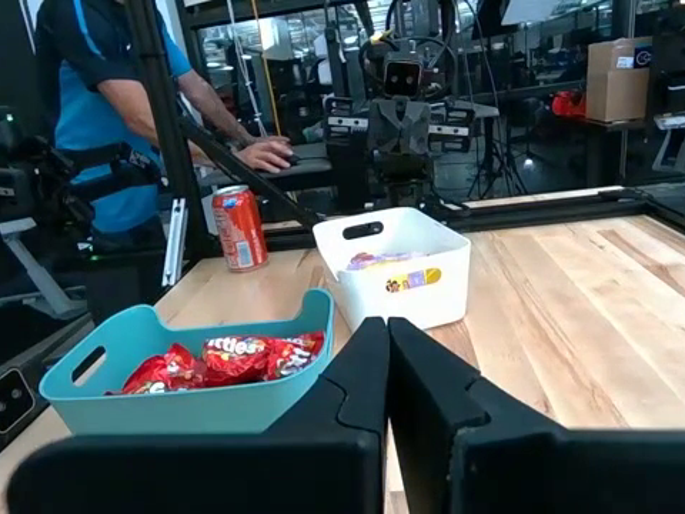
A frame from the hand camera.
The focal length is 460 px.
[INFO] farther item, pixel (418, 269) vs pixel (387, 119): pixel (387, 119)
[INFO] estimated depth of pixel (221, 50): 356.5 cm
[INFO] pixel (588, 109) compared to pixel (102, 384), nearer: pixel (102, 384)
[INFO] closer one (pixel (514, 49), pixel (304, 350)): pixel (304, 350)
